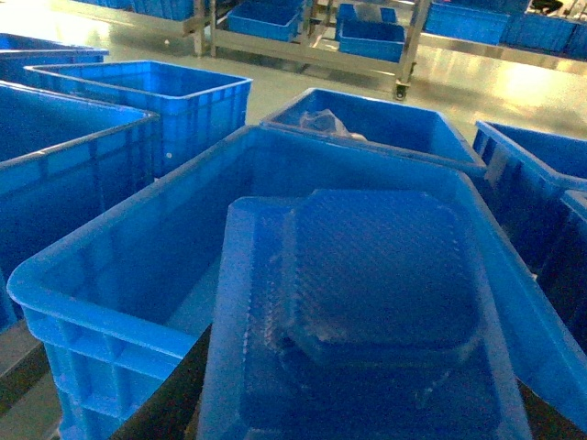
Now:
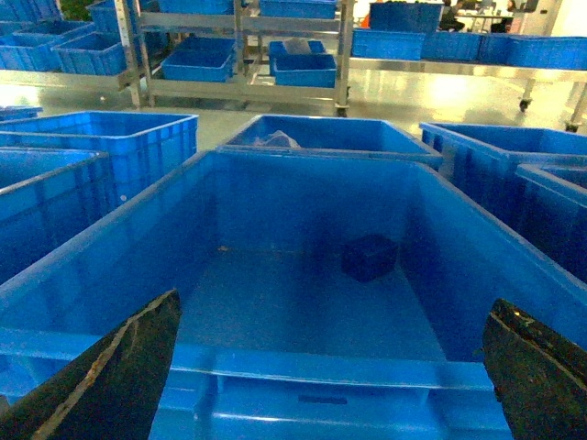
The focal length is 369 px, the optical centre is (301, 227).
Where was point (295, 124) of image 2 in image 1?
[347, 103]
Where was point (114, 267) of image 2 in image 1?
[145, 236]
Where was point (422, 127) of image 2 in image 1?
[478, 126]
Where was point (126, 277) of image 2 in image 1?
[154, 245]
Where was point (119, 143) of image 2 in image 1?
[172, 103]
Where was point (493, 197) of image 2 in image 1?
[532, 217]
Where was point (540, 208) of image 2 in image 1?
[576, 241]
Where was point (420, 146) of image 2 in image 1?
[467, 151]
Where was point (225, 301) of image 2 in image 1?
hidden
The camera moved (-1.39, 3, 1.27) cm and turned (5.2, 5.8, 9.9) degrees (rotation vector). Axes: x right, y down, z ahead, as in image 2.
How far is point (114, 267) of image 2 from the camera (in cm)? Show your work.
Match in image 1: (145, 236)
Lens distortion: small
Corrected for the turn = (145, 236) rotated by (-5.2, -5.8, -9.9) degrees = (104, 303)
Parallax in y = 303 - 267 = 36 px
Pixels from centre = 303 - 227 = 76 px
Depth = (focal length * move down - pixels from centre * move ahead) / parallax = (369 * 3 - 76 * 1.27) / 36 = (1107 - 96.52) / 36 = 1010.48 / 36 = 28.1 cm
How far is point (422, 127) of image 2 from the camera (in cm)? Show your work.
Match in image 1: (478, 126)
Lens distortion: small
Corrected for the turn = (478, 126) rotated by (-5.2, -5.8, -9.9) degrees = (415, 140)
Parallax in y = 140 - 127 = 13 px
Pixels from centre = 140 - 227 = -87 px
Depth = (focal length * move down - pixels from centre * move ahead) / parallax = (369 * 3 - (-87) * 1.27) / 13 = (1107 - (-110.49)) / 13 = 1217.49 / 13 = 93.7 cm
